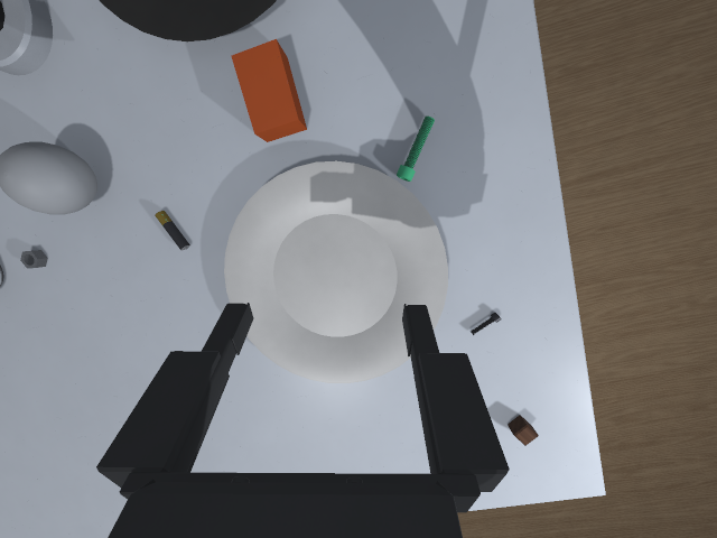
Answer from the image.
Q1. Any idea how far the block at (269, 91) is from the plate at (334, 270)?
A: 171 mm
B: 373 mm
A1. A

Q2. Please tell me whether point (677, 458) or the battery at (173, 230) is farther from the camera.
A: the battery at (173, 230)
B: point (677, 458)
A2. B

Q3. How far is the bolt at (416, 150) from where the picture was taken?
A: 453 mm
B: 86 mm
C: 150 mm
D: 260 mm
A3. D

